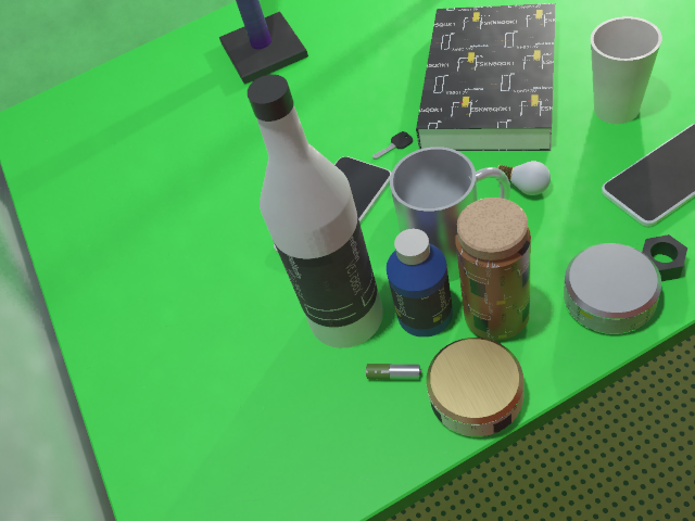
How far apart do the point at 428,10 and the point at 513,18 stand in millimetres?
143

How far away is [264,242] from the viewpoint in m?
0.851

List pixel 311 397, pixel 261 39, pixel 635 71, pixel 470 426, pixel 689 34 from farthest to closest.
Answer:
1. pixel 261 39
2. pixel 689 34
3. pixel 635 71
4. pixel 311 397
5. pixel 470 426

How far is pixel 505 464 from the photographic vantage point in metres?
1.529

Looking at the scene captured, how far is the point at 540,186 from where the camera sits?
0.797m

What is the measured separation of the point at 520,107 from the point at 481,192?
0.352 feet

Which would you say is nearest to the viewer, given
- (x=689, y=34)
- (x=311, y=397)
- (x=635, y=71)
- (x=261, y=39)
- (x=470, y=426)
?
(x=470, y=426)

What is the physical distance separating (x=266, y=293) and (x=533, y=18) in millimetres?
474

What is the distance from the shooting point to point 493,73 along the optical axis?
0.893m

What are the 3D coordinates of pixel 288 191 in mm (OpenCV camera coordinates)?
(-46, -53, 588)

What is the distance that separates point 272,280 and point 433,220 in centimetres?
20.8

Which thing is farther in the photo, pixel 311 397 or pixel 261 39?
pixel 261 39

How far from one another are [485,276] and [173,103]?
567 millimetres

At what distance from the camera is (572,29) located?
96.6 centimetres

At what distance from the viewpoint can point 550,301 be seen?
0.741 m

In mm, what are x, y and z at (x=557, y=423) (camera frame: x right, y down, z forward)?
(428, 333, 1558)

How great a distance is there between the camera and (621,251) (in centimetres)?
71.8

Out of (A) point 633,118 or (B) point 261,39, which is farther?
(B) point 261,39

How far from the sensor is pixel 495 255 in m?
0.617

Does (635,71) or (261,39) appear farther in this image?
(261,39)

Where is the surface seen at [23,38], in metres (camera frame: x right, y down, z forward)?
(-0.436, -0.299, 1.029)

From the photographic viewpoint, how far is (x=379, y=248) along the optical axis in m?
0.817

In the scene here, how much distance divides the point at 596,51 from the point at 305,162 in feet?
1.264
